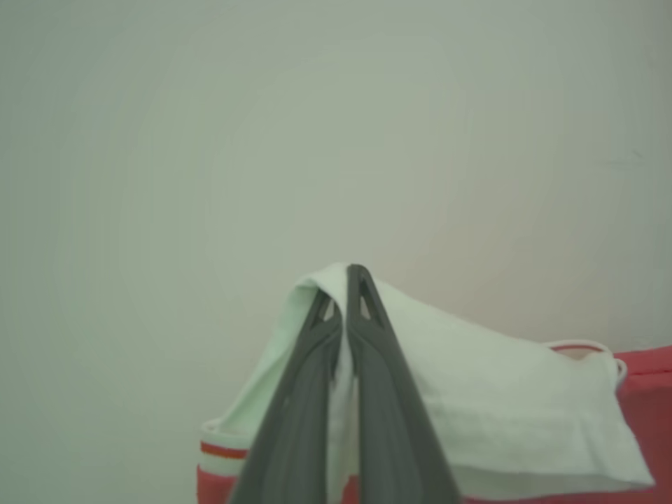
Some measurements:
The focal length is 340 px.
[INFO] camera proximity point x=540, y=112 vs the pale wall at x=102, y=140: The pale wall at x=102, y=140.
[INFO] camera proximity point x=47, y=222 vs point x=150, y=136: Point x=47, y=222.
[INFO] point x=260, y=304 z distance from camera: 25.5 cm.
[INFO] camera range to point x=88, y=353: 21.6 cm.
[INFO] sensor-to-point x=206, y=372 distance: 23.9 cm.
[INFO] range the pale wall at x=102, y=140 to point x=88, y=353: 15.0 cm.
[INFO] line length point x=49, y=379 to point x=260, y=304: 14.2 cm.
